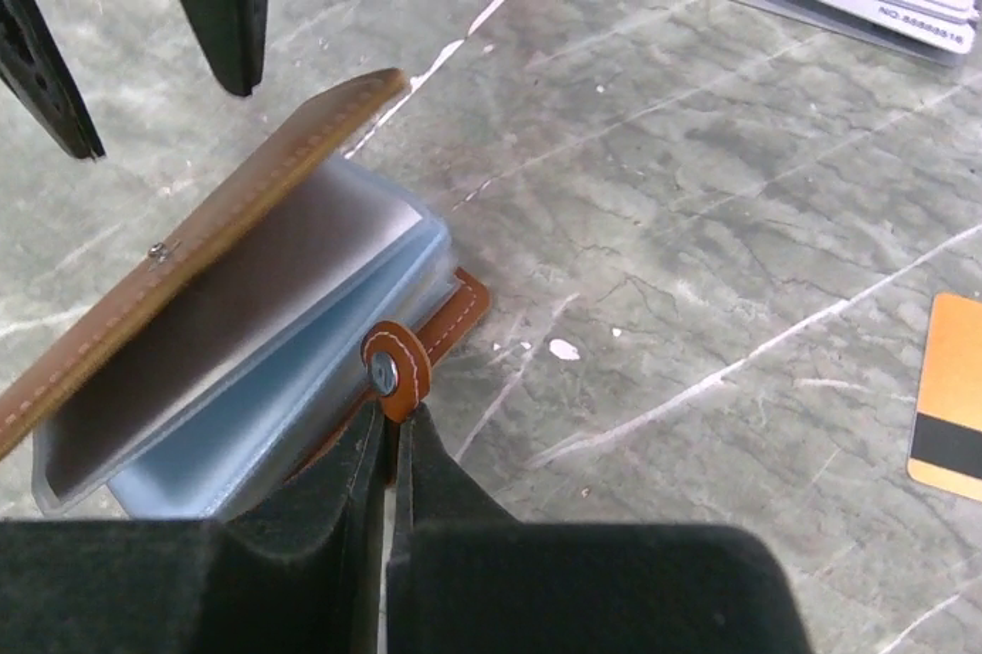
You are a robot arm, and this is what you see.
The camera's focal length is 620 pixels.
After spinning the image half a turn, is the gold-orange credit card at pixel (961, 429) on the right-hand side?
no
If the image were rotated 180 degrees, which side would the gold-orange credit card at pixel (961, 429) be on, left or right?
left
